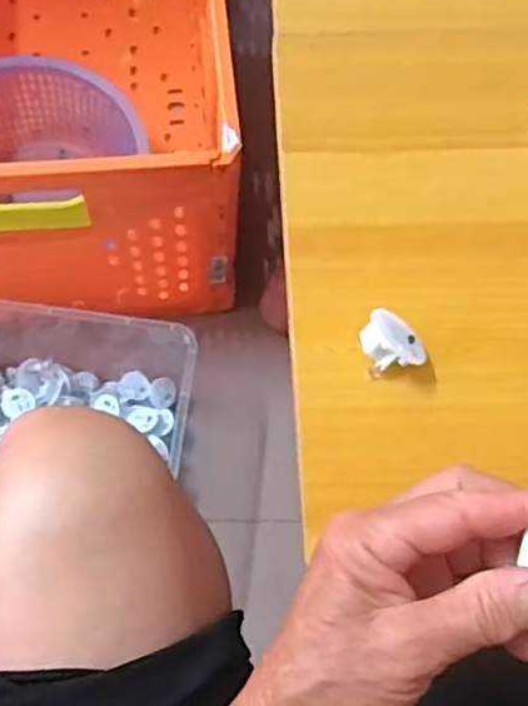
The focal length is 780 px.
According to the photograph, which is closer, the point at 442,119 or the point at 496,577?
the point at 496,577

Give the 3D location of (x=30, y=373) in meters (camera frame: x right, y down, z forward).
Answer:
(-0.252, 0.023, 0.841)

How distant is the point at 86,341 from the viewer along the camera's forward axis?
878mm

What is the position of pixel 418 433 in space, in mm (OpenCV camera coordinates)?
(72, 38, 367)

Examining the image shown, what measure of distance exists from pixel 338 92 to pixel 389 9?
7.4 centimetres

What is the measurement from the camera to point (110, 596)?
0.32 metres

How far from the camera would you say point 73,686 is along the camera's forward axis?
1.032 ft

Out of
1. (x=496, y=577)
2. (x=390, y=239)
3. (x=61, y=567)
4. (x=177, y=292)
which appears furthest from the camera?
(x=177, y=292)

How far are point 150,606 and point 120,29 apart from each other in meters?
0.94

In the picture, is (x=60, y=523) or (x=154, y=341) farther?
(x=154, y=341)

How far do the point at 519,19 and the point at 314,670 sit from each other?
0.39 metres

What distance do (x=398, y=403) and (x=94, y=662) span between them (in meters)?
0.18

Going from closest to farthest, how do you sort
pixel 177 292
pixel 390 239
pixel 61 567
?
pixel 61 567, pixel 390 239, pixel 177 292

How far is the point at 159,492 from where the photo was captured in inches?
14.12

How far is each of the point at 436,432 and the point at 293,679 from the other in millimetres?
140

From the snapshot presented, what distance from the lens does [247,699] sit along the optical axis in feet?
0.94

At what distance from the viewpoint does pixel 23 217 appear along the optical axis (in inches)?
27.73

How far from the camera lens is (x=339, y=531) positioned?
0.947ft

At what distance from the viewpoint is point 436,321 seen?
0.40 metres

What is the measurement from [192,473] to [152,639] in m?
0.54

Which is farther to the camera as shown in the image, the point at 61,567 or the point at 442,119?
the point at 442,119

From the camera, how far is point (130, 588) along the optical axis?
32.9 centimetres

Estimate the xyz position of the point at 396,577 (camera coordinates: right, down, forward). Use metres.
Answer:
(0.048, 0.082, 0.283)
